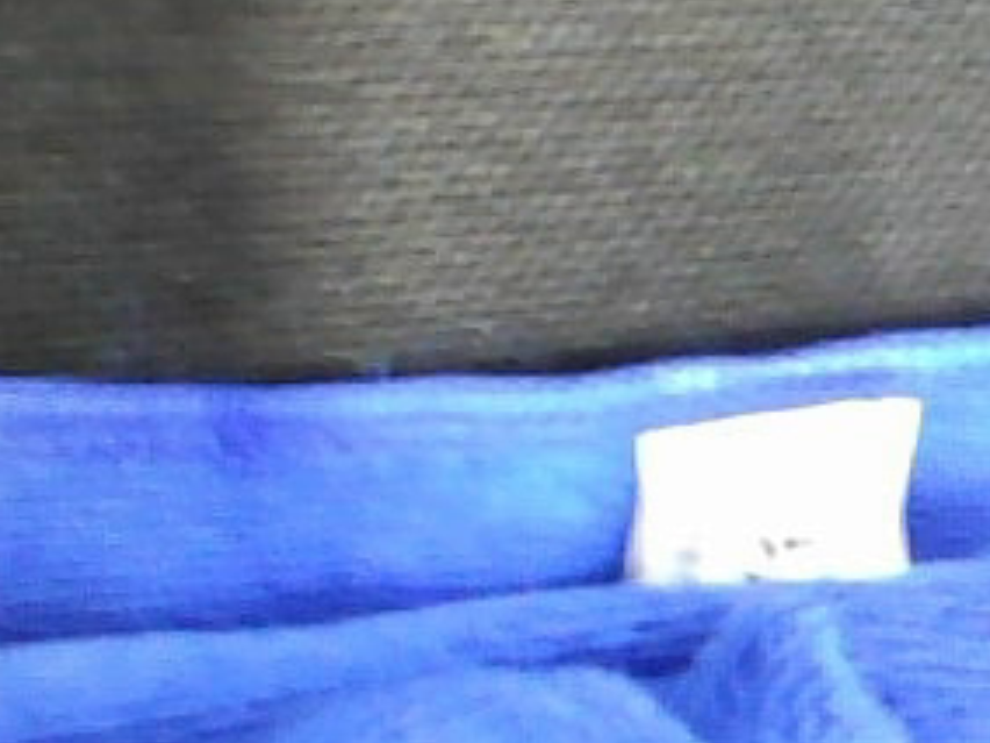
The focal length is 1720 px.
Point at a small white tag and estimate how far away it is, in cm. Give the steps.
Location: (779, 493)
Edge pixels: (771, 413), (776, 580)
Apparent size = √((776 − 771)² + (580 − 413)²) = 167 px
Real size ≈ 1.3 cm
Distance from the camera = focal length × real size ÷ apparent size = 1720 × 1.3 ÷ 167 = 13.4 cm
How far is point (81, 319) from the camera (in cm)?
11.5
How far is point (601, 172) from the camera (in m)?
0.126
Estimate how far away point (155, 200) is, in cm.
11.6
